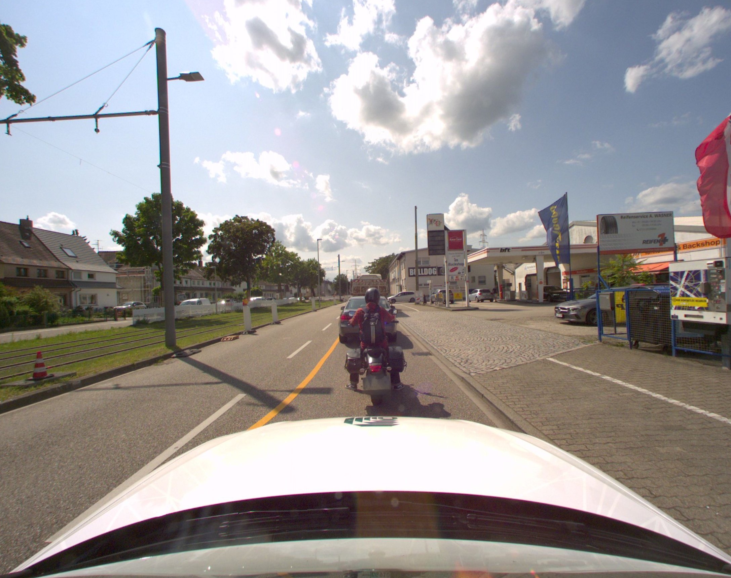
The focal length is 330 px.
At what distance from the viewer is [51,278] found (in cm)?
3453

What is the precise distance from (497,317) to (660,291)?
32.2 feet

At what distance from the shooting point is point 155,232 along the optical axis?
24210 mm

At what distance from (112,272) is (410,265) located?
133ft

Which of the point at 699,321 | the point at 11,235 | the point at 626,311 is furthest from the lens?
the point at 11,235

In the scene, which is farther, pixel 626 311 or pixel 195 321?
pixel 195 321

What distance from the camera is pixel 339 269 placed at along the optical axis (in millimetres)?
70425

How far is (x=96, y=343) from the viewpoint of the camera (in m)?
12.9

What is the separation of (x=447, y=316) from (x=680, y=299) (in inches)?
484

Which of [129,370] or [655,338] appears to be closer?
[655,338]

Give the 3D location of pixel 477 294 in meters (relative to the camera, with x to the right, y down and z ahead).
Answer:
(12.29, 0.57, 35.84)

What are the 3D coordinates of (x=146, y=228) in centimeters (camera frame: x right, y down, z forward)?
(-1655, -452, 2469)

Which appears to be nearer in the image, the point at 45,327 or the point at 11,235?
the point at 45,327

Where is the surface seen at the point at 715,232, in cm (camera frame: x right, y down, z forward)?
(917, -145, 856)

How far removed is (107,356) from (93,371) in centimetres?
306

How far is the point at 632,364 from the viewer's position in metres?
5.77

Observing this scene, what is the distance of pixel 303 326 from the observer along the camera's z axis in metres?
16.4

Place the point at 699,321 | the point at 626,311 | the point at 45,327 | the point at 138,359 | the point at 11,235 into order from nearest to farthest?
the point at 699,321 < the point at 626,311 < the point at 138,359 < the point at 45,327 < the point at 11,235

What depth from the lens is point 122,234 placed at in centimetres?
2358

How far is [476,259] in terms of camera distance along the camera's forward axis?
31285 millimetres

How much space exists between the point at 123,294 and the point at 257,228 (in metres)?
25.3

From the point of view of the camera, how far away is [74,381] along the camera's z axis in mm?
6258

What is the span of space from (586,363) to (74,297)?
48215mm
